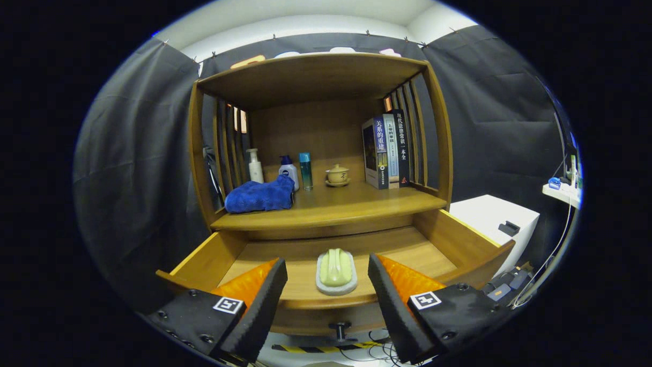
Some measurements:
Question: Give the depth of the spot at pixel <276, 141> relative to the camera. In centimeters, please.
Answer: It's about 65.0 cm away.

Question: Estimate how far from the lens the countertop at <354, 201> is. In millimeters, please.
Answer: 432 mm from the camera.

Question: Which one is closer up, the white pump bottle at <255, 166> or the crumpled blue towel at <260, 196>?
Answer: The crumpled blue towel.

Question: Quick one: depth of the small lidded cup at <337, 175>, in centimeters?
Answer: That's 60.1 cm.

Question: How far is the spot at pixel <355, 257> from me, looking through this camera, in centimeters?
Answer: The camera is 36.1 cm from the spot at pixel <355, 257>.

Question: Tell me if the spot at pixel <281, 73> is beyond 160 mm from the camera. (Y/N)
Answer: Y

